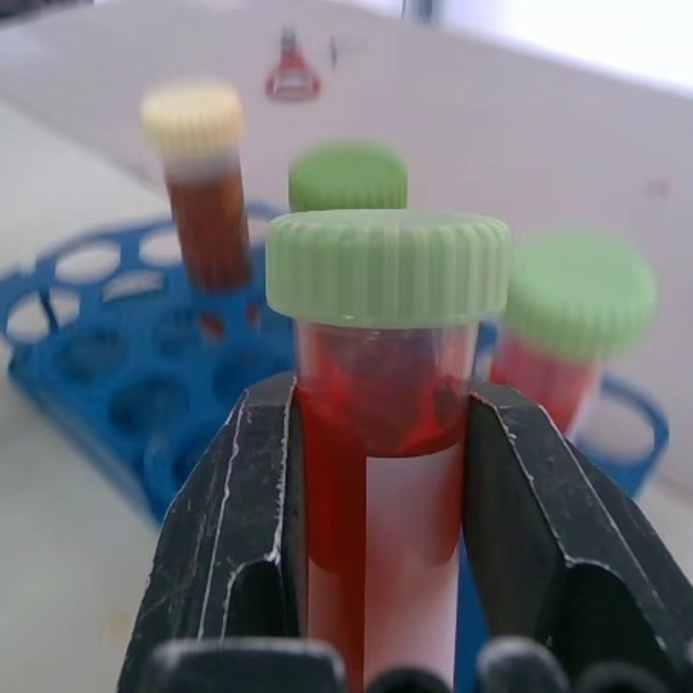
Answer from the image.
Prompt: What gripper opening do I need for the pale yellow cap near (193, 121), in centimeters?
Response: I'd estimate 3 cm.

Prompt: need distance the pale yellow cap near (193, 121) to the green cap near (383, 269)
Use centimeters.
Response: About 15 cm, straight-line.

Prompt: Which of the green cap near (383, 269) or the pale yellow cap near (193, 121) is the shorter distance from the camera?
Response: It looks like the green cap is nearer.

